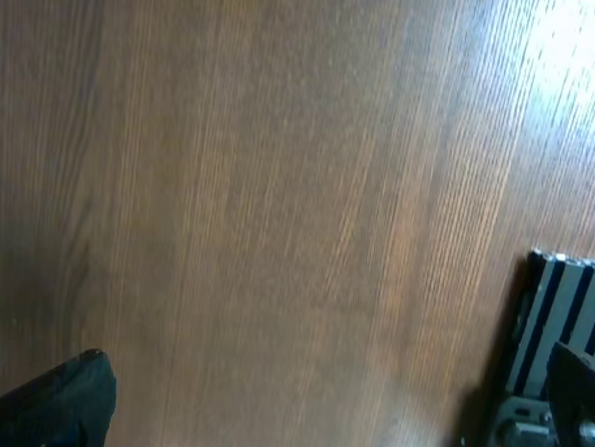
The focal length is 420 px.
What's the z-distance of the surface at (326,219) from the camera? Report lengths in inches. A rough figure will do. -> 12
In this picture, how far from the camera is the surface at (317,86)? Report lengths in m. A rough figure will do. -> 0.28
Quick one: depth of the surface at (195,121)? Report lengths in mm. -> 296
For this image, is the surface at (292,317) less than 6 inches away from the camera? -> No
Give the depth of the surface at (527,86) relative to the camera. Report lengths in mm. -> 273
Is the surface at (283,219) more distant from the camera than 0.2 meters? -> Yes
